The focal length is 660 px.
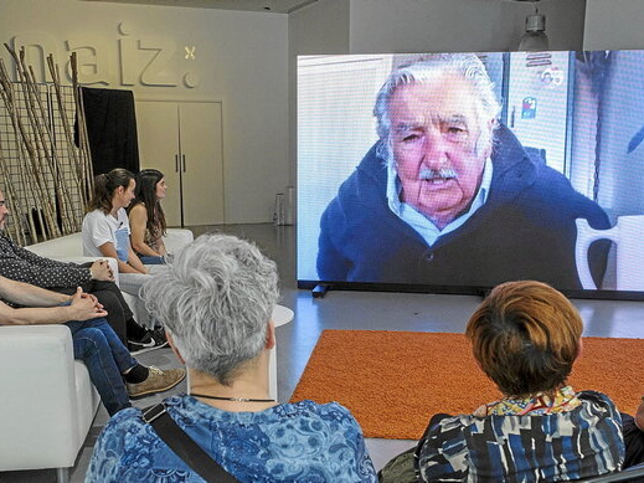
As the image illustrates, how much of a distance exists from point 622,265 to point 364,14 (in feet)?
12.1

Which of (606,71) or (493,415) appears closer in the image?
(493,415)

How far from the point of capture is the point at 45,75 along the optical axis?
25.5ft

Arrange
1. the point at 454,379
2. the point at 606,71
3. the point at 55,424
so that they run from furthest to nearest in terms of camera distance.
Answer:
the point at 606,71
the point at 454,379
the point at 55,424

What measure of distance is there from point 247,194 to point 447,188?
4.80 meters

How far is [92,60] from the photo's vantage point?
26.3 feet

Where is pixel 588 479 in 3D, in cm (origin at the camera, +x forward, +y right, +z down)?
(134, 54, 48)

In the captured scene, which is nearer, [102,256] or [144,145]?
[102,256]

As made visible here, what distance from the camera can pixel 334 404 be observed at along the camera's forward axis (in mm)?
1128

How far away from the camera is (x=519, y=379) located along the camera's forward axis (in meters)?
1.40

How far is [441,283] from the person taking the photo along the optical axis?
5246mm

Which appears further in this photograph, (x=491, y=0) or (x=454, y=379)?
(x=491, y=0)

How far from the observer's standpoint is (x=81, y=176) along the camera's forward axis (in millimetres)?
5436

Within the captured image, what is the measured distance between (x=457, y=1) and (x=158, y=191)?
4359 millimetres

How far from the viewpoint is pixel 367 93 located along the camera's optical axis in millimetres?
4954

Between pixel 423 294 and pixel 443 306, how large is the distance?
344 millimetres

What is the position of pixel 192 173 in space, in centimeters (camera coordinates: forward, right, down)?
(906, -180, -95)

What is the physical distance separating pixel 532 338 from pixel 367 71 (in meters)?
3.83

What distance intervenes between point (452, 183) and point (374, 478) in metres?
4.02

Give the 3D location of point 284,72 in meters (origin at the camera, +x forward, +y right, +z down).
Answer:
(9.04, -0.52, -2.33)

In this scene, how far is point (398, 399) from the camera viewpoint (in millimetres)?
3145

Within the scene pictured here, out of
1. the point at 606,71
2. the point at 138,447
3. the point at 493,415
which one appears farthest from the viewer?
the point at 606,71

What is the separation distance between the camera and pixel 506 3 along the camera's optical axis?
734 cm
